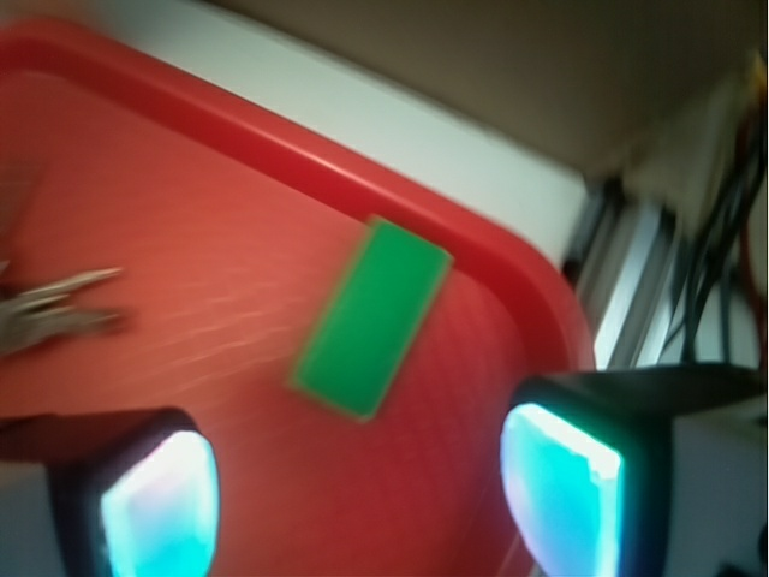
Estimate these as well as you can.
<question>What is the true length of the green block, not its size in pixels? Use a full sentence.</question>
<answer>The longest visible dimension of the green block is 62 mm.</answer>
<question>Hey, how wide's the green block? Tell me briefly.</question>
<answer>For the green block, the width is 29 mm.</answer>
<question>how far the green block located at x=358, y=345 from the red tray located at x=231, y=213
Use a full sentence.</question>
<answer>The distance of the green block located at x=358, y=345 from the red tray located at x=231, y=213 is about 68 mm.</answer>
